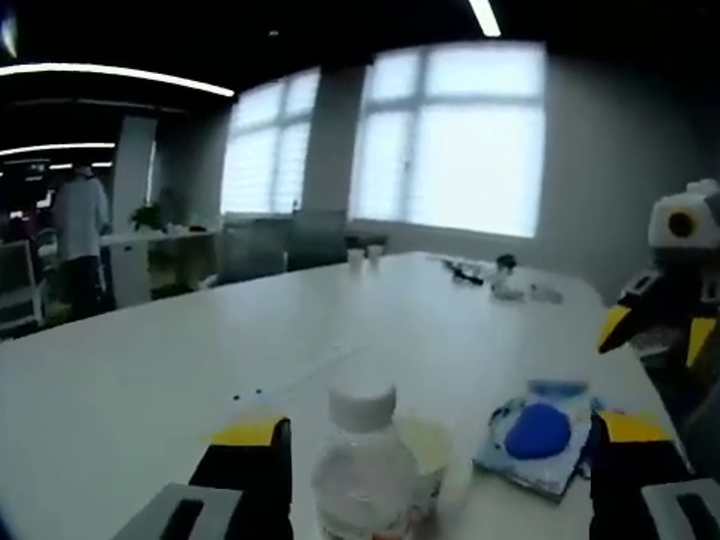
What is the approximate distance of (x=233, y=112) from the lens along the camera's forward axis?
4189 mm

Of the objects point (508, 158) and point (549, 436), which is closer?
point (549, 436)

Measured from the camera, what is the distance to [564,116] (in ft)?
6.257

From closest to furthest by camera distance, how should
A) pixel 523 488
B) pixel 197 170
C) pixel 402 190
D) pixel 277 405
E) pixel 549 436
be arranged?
pixel 523 488
pixel 549 436
pixel 277 405
pixel 402 190
pixel 197 170

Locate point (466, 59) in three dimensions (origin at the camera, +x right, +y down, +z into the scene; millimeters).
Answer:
(842, -1921, 2304)

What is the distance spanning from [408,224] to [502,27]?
2.106m

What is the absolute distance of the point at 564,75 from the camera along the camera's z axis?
1.842 m

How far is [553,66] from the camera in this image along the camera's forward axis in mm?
1877

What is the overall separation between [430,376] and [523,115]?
2.456 m

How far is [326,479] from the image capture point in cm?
13.6

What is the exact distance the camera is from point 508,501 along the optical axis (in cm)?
22.1

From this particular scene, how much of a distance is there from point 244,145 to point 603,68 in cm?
427.8

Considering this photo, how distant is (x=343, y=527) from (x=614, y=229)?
8.327 feet

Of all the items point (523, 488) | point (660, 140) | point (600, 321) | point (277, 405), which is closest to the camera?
point (523, 488)

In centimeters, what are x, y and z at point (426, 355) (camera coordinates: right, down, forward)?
(12.0, 15.9, 56.6)

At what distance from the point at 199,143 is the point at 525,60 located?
16.599 feet

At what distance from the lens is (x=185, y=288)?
349.2 centimetres

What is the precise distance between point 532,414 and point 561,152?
2354 mm

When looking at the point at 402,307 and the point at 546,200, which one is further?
the point at 546,200

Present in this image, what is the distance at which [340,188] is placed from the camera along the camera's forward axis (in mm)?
3180

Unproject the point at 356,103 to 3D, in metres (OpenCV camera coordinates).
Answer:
(-0.105, -1.709, 2.978)

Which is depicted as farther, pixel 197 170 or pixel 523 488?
pixel 197 170

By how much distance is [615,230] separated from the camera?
178.7cm
